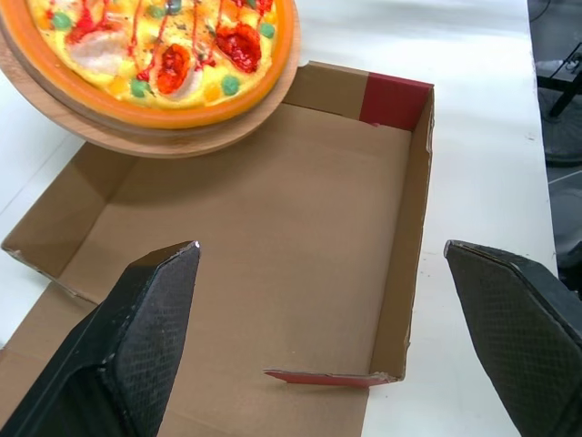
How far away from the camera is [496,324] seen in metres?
0.078

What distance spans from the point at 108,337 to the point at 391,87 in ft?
0.836

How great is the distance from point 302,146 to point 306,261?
3.90 inches

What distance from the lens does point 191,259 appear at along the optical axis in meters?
0.094

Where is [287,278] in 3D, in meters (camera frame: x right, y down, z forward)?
(-0.001, 0.038, 0.232)

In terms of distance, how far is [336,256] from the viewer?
0.785ft

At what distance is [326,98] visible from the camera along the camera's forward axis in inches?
11.38

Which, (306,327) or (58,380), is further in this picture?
(306,327)

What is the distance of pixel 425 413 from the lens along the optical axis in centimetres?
18.7

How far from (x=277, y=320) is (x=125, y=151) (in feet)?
0.436

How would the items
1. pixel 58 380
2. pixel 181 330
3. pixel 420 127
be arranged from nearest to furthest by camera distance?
pixel 58 380, pixel 181 330, pixel 420 127

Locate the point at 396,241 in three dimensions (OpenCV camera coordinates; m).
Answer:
(0.069, 0.015, 0.235)

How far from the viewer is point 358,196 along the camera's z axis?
0.262 metres

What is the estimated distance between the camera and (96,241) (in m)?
0.246

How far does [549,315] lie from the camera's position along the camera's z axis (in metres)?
0.062

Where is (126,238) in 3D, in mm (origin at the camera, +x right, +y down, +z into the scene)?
(-112, 14, 248)

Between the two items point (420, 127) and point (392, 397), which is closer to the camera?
point (392, 397)

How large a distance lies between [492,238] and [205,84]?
0.213m

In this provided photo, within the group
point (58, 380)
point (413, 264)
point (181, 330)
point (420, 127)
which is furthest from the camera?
point (420, 127)

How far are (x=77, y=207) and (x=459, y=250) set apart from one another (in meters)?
0.235

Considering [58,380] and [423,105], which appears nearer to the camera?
[58,380]

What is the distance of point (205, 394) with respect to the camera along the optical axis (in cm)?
19.8
